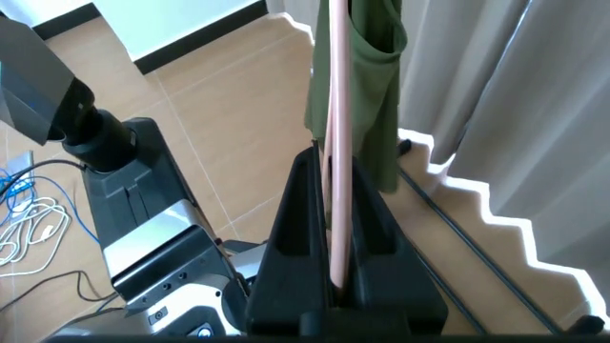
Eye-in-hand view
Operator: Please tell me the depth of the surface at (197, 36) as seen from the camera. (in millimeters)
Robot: 1774
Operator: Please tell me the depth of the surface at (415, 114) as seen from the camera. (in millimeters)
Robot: 1155
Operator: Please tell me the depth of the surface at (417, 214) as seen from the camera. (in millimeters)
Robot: 1090
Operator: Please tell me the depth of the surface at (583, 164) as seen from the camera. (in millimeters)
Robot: 722
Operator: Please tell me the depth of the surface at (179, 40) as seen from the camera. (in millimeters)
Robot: 1745
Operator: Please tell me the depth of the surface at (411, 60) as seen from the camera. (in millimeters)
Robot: 969
